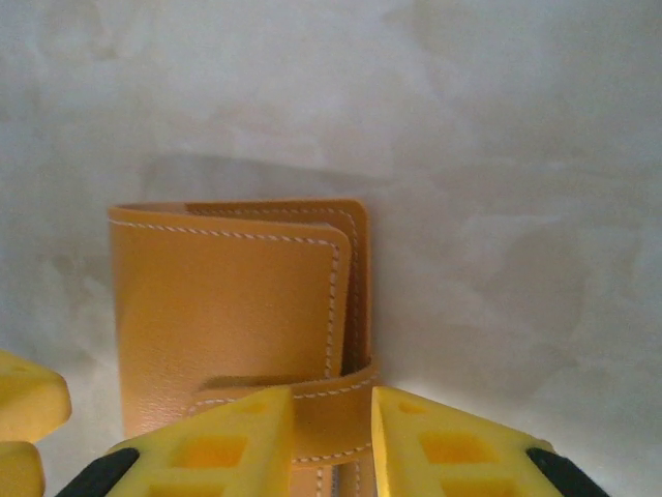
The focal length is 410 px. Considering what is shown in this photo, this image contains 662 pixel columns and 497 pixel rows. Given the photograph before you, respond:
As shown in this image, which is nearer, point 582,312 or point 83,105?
point 582,312

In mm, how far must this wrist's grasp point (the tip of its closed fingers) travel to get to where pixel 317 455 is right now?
14

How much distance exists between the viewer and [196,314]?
102mm

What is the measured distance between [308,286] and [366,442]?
0.134 feet

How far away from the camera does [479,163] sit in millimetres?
99

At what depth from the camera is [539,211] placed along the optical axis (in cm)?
9.5

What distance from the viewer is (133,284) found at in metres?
0.107

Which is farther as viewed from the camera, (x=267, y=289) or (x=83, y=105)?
(x=83, y=105)

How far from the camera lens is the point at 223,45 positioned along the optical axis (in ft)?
0.385

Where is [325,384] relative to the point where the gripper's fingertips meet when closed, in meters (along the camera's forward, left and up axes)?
(0.003, 0.002, 0.004)

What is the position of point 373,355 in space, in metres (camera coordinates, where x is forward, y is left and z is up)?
(0.104, -0.011, -0.026)

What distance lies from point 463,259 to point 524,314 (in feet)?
0.064

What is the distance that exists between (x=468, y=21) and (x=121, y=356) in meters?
0.126

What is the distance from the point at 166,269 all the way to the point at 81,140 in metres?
0.072

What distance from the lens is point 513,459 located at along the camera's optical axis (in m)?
0.060

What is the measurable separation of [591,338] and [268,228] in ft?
0.263

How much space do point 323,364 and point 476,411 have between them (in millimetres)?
44

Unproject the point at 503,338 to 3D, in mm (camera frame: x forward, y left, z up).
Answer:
(101, -43, -21)

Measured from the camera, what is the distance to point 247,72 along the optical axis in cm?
11.6

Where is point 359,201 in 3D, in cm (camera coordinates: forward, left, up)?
(10.2, -0.7, 1.3)

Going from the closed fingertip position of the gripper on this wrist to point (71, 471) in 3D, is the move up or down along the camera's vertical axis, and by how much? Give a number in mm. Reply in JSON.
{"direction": "down", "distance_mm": 53}

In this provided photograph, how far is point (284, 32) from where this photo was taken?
0.111m

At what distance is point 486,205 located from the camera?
99mm

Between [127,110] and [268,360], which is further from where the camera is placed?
[127,110]

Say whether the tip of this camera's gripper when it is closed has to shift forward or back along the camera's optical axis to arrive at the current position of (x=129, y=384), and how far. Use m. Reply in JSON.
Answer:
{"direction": "forward", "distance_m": 0.020}
